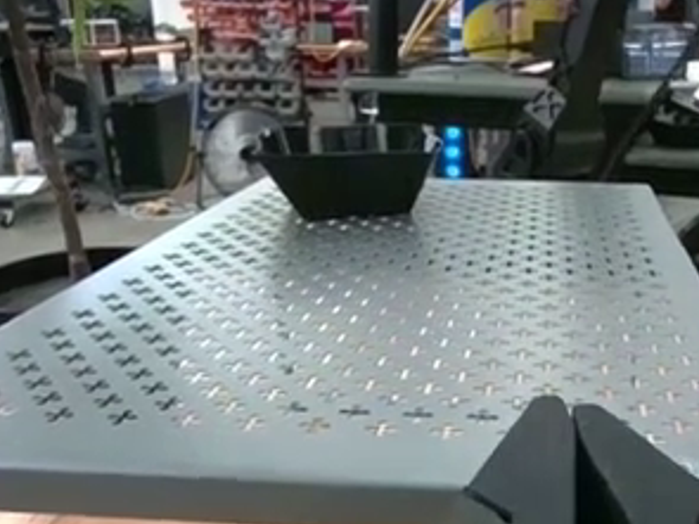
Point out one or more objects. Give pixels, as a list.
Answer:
- placed plate [347,169]

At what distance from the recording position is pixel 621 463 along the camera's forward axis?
0.08m

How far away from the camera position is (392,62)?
1.08m

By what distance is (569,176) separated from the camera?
0.72 meters

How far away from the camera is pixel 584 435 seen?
8.8 centimetres

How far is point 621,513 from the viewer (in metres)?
0.07
